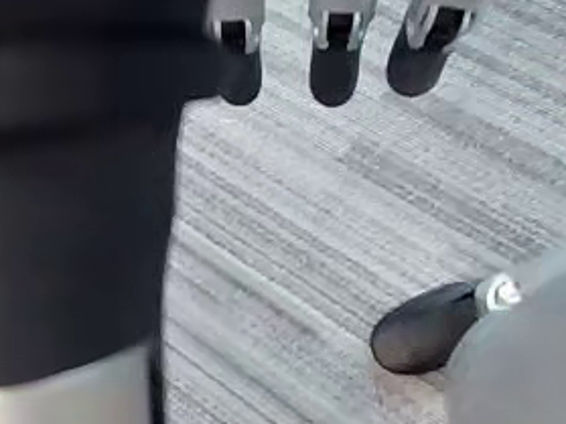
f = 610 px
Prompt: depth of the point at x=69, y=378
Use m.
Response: 0.046 m

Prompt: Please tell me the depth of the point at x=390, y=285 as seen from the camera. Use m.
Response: 0.578 m

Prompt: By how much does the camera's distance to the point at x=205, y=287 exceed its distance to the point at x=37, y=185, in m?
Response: 0.569 m

